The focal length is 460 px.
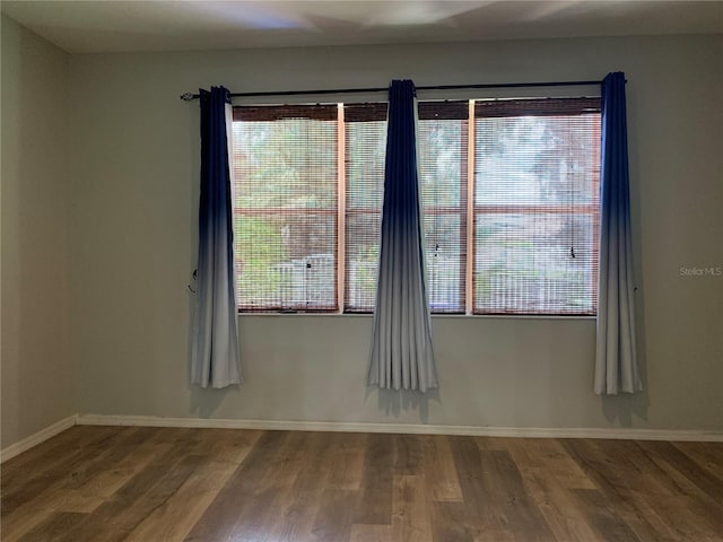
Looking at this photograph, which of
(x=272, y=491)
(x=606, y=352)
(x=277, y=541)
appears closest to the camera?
(x=277, y=541)

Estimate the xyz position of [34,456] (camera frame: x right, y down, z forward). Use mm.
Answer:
(-2110, 1199, 2941)

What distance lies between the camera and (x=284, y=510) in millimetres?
2334

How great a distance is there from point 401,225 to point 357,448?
5.06 feet

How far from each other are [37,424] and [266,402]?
1560 mm

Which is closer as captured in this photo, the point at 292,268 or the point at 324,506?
the point at 324,506

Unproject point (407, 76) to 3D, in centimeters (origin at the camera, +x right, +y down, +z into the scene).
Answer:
(33, -140, 327)

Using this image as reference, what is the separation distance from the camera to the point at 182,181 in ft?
11.1

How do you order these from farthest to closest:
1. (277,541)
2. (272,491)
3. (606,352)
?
(606,352)
(272,491)
(277,541)

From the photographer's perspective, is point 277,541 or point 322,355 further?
point 322,355

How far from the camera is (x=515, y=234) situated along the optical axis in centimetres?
323

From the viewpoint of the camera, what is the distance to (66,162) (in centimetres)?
343

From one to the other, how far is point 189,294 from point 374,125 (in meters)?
1.85

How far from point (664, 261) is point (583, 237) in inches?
22.6

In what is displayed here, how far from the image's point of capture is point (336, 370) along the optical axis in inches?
133

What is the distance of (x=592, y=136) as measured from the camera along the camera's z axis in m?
3.18

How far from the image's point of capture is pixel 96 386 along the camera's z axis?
3.52m

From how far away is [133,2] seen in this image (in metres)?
2.76

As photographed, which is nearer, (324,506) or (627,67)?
(324,506)

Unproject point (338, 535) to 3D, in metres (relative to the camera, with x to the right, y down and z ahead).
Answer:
(-0.11, 1.24, 2.12)

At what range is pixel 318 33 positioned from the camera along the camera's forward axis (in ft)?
10.2

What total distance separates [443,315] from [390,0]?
81.1 inches

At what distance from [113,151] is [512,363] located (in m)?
3.34
